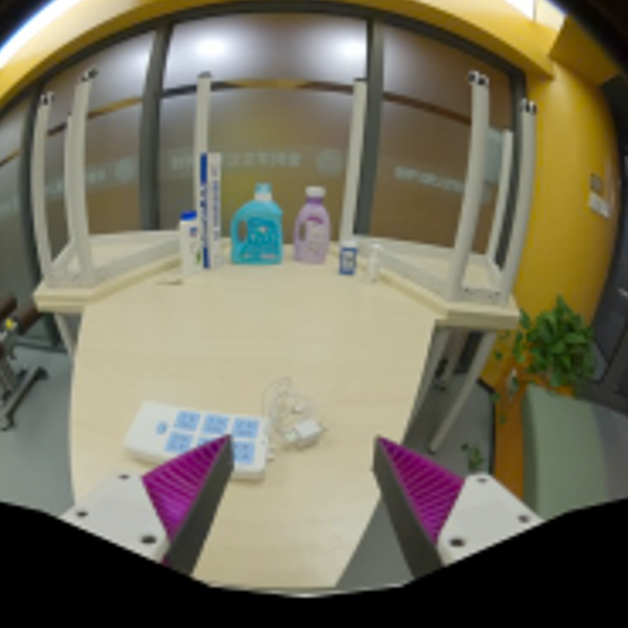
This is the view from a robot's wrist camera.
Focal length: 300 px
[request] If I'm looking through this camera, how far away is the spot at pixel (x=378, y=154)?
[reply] 114.2 cm
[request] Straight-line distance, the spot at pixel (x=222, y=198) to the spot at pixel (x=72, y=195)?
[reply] 73.6 cm
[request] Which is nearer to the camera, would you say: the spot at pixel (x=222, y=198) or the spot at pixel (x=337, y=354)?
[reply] the spot at pixel (x=337, y=354)
